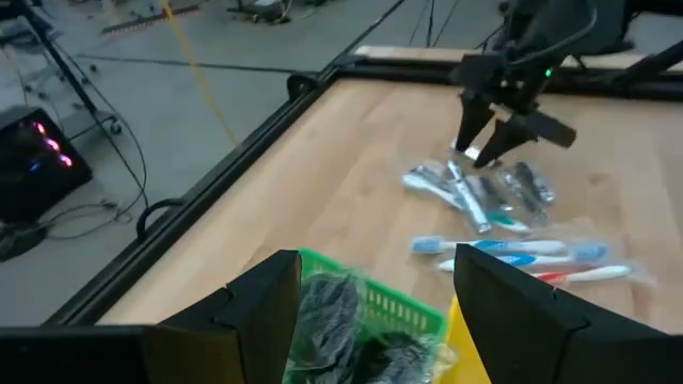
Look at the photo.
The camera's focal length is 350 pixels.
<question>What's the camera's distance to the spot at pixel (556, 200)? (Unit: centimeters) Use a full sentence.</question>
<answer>The spot at pixel (556, 200) appears at a camera distance of 40.8 cm.</answer>
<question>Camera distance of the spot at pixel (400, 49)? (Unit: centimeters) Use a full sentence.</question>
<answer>From where the picture was taken, the spot at pixel (400, 49) is about 79.0 cm away.</answer>
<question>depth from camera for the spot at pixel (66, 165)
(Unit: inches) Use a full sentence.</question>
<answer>In camera coordinates, the spot at pixel (66, 165) has a depth of 84.4 in.</answer>
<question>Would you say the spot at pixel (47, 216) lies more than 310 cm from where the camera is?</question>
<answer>No</answer>
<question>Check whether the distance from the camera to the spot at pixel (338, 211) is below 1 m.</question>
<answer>Yes</answer>
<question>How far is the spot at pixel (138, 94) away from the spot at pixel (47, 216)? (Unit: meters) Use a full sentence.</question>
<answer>The real-world distance between the spot at pixel (138, 94) and the spot at pixel (47, 216) is approximately 1.544 m.</answer>
